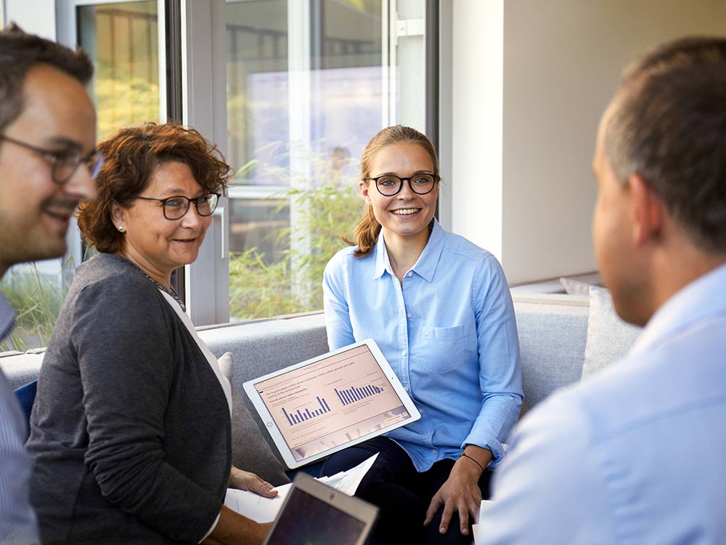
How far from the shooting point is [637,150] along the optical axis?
83 cm

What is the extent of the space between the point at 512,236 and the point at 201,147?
246 centimetres

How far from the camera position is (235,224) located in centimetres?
347

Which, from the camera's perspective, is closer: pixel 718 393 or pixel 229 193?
pixel 718 393

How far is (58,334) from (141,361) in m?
0.20

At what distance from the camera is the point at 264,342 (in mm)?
2945

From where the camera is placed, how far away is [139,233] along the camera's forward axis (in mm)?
1932

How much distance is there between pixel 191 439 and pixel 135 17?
180 centimetres

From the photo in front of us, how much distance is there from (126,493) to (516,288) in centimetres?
268

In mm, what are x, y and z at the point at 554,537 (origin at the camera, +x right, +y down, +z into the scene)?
(160, 221, 756)

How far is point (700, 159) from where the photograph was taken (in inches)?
31.3

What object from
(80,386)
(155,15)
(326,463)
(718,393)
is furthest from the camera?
(155,15)

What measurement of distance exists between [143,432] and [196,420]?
0.16 m

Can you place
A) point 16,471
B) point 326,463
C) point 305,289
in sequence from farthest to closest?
point 305,289
point 326,463
point 16,471

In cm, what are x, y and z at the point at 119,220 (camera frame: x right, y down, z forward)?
(-52, -11, 193)

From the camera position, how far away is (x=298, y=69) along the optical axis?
384 cm

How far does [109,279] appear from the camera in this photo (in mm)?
1688

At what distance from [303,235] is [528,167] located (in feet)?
3.94

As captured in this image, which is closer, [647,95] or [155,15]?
[647,95]

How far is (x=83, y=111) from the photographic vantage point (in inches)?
46.5

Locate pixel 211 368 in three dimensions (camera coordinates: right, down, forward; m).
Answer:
(-0.31, 0.19, 1.83)

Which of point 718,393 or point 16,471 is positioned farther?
point 16,471

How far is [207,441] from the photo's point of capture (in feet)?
5.89
